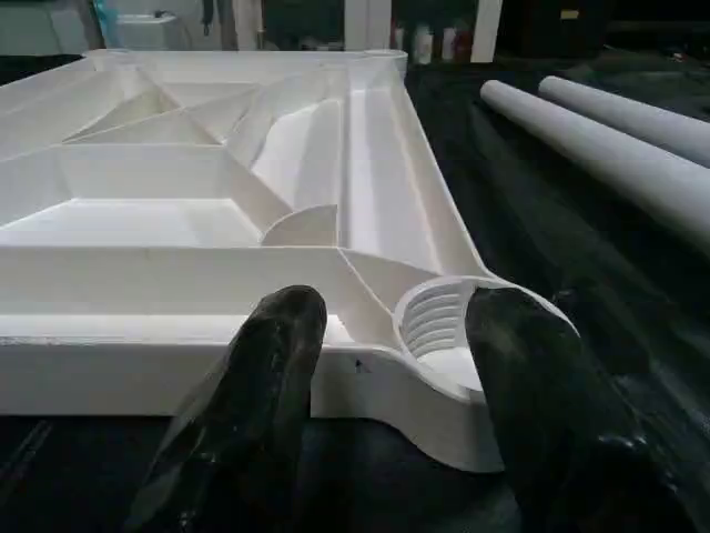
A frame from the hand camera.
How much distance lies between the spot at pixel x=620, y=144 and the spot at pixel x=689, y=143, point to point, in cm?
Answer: 5.5 centimeters
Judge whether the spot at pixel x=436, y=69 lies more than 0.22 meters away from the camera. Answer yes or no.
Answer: yes
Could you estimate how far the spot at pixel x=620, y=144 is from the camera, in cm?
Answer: 24.8 centimeters
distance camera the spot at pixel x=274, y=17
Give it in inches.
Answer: 40.4 inches
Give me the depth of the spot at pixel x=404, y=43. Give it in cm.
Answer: 108.1 centimeters
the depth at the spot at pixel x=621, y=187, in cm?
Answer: 23.7 centimeters
